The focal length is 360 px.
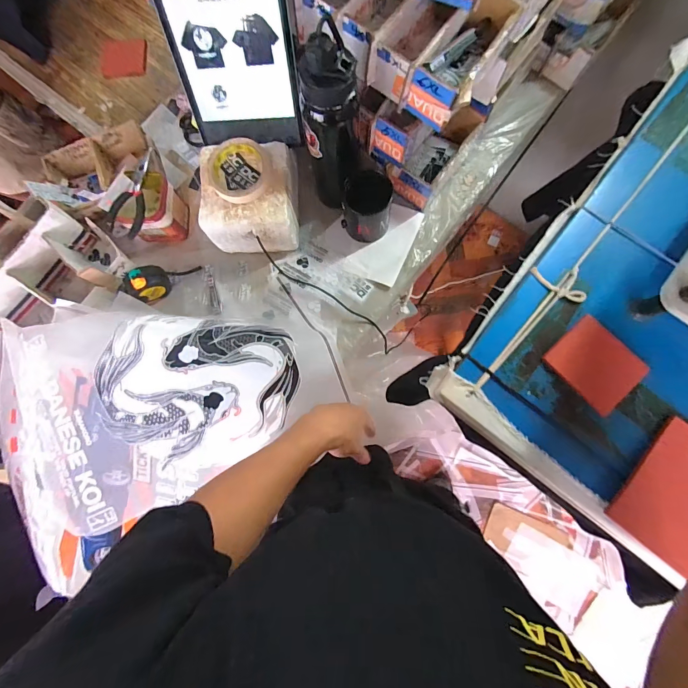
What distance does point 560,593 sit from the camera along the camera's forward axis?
1190mm

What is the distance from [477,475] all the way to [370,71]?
1208 mm

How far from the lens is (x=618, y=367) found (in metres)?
0.414

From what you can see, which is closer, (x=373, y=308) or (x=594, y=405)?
(x=594, y=405)

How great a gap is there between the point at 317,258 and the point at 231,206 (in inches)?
6.60

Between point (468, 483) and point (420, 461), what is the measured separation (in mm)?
182

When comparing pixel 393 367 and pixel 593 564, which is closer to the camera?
pixel 393 367

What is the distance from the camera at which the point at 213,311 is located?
0.633m

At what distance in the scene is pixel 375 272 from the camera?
24.90 inches

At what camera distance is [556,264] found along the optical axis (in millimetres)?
445

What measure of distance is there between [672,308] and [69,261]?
31.91 inches

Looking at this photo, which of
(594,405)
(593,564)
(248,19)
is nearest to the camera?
(594,405)

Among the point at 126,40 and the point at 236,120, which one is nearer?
the point at 236,120

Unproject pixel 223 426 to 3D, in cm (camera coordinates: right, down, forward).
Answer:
(-18.3, 12.5, 54.3)

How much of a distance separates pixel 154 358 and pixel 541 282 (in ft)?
1.785

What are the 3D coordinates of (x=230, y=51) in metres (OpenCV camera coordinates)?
(-0.151, -0.390, 0.479)

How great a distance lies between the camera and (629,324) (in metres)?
0.426

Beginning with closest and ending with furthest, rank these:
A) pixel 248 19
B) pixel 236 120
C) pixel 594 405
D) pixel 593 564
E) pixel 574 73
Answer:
pixel 594 405
pixel 248 19
pixel 236 120
pixel 574 73
pixel 593 564

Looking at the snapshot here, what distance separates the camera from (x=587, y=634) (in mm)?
1157

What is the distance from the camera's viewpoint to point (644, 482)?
2.047 feet

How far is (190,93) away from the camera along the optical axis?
0.516 metres

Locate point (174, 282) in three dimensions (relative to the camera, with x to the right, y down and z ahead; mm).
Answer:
(-307, -112, 650)

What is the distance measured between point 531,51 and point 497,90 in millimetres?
95
